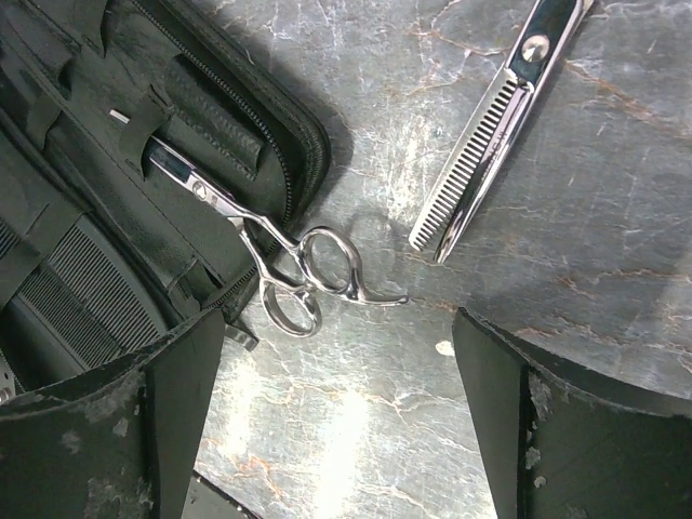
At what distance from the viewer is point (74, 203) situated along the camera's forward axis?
23.1cm

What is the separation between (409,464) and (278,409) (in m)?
0.069

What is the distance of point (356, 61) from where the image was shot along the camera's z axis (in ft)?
0.487

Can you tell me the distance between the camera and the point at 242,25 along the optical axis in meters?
0.167

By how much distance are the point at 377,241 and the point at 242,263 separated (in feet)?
0.198

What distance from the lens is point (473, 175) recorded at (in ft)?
0.444

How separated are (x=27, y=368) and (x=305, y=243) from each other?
7.59 inches

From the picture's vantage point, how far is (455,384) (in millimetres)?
160

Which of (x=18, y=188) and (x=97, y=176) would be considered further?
(x=18, y=188)

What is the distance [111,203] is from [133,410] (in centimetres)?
16.6

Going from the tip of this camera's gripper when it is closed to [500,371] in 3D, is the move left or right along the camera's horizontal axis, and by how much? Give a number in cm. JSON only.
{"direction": "right", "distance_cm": 4.2}

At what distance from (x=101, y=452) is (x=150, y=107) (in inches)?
6.10

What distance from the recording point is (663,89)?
0.111 meters

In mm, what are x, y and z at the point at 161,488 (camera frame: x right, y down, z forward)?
(-43, 54, 99)

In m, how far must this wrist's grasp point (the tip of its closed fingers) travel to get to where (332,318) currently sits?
0.032

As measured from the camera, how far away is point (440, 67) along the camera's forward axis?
0.136 m

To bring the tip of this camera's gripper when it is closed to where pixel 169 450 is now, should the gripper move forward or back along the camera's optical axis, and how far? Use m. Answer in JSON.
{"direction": "back", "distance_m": 0.046}

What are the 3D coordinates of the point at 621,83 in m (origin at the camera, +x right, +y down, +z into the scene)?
(0.076, -0.048, 0.114)

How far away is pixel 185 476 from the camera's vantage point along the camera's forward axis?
114mm

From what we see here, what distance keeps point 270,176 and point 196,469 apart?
19.7cm

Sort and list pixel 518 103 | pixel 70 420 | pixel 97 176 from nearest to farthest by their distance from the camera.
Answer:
pixel 70 420 < pixel 518 103 < pixel 97 176

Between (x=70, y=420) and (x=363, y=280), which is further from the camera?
(x=363, y=280)

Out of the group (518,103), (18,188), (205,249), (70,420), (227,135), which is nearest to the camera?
(70,420)

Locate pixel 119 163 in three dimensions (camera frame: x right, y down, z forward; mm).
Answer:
(-111, -48, 207)

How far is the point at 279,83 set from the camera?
0.518 feet

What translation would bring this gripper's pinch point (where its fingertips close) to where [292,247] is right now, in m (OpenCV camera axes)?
(-0.018, -0.026, 0.018)
